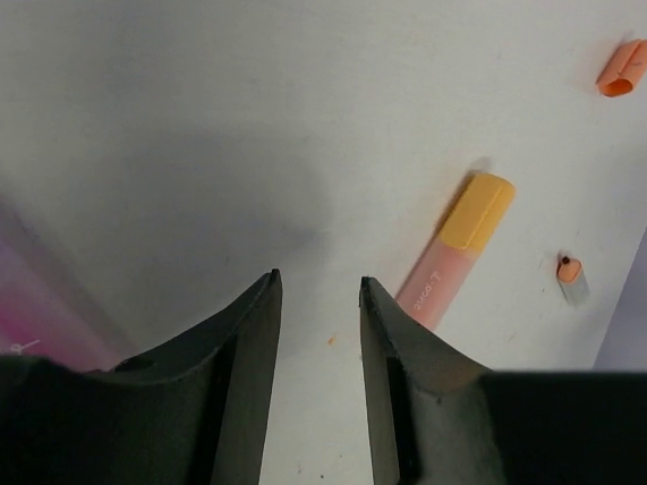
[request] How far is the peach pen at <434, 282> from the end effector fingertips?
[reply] 9.5 centimeters
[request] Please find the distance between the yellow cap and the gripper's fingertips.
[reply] 10.6 centimeters
